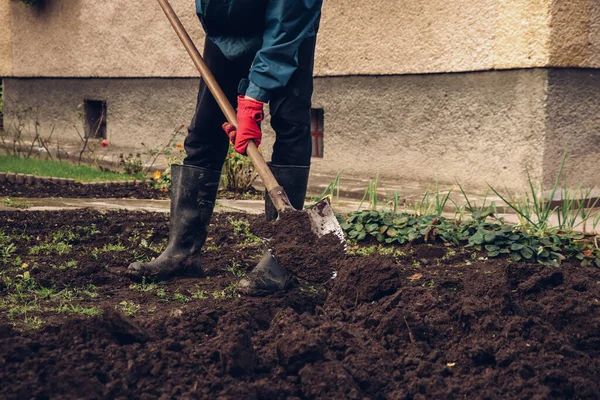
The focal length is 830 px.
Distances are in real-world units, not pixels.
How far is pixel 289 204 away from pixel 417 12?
3.91 m

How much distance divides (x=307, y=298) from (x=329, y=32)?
461cm

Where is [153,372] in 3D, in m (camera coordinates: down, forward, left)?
(0.44, 2.10, 0.37)

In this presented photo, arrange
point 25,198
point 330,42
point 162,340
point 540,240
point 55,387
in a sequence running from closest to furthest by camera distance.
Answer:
point 55,387 < point 162,340 < point 540,240 < point 25,198 < point 330,42

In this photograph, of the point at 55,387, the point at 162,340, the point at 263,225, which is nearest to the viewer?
the point at 55,387

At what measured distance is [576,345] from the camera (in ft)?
8.30

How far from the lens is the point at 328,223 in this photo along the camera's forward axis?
308 centimetres

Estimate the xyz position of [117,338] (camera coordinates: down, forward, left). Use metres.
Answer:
(0.38, 2.29, 0.50)

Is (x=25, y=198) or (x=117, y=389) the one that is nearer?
(x=117, y=389)

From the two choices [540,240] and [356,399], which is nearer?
[356,399]

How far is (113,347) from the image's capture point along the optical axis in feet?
7.21

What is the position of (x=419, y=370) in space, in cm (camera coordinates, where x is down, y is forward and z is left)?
(46, 224, -32)

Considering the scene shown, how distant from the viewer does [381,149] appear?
703 centimetres

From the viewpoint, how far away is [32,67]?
10992 millimetres

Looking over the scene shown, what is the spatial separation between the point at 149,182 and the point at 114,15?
3.66 metres

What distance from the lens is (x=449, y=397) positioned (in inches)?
82.3

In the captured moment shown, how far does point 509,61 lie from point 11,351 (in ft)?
15.4

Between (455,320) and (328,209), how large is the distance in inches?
28.2

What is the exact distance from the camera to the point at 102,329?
228 cm

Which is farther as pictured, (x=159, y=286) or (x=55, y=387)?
(x=159, y=286)

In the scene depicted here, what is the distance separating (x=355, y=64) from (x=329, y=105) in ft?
1.67

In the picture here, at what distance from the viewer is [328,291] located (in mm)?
3137

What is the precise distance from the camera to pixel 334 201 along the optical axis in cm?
590
